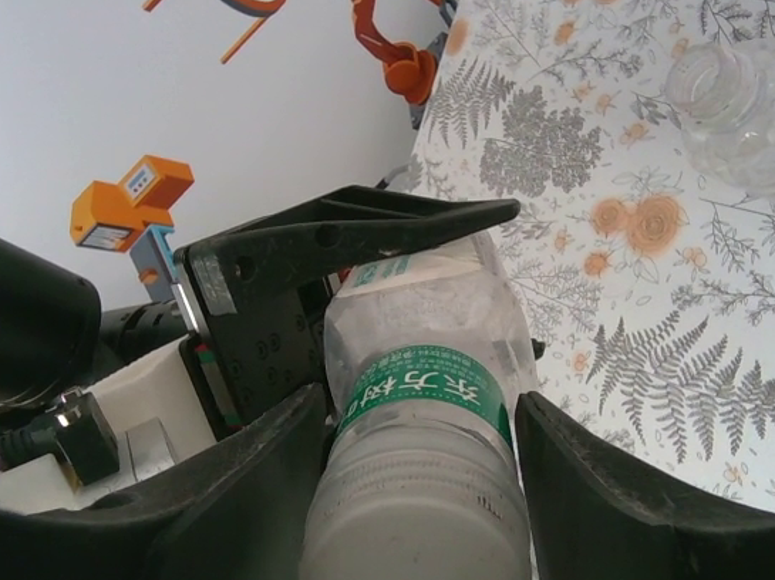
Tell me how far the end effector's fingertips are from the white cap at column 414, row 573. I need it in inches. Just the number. 2.5
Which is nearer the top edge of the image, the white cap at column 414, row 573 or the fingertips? the fingertips
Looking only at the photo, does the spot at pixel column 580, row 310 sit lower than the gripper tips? no
